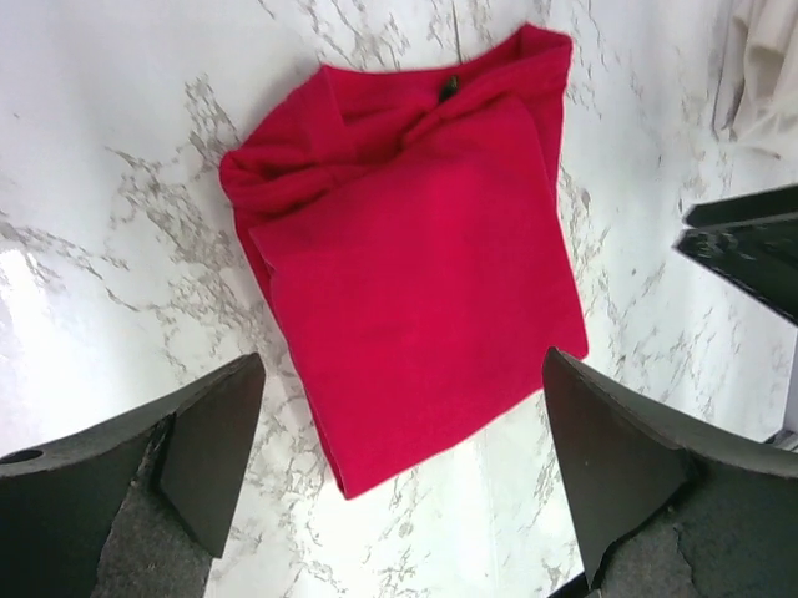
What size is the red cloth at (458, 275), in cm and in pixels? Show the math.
Physical size ≈ 23.5 cm
Edges: (378, 73), (511, 407)
Size in pixels = √((511 - 378)² + (407 - 73)²) = 360 px
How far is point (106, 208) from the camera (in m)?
0.223
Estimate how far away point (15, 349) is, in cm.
21.8
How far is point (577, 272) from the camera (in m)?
0.393
